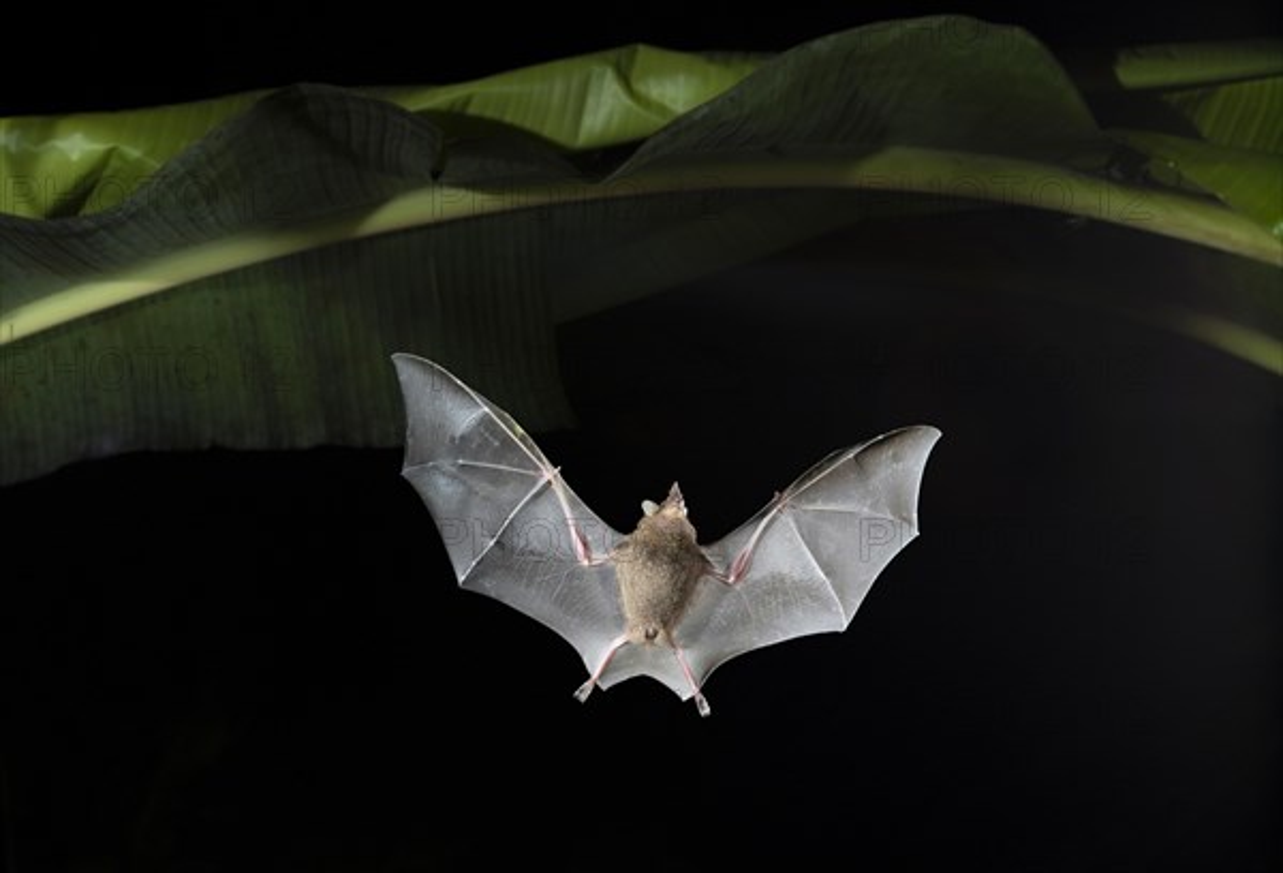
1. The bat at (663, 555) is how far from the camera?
753 millimeters
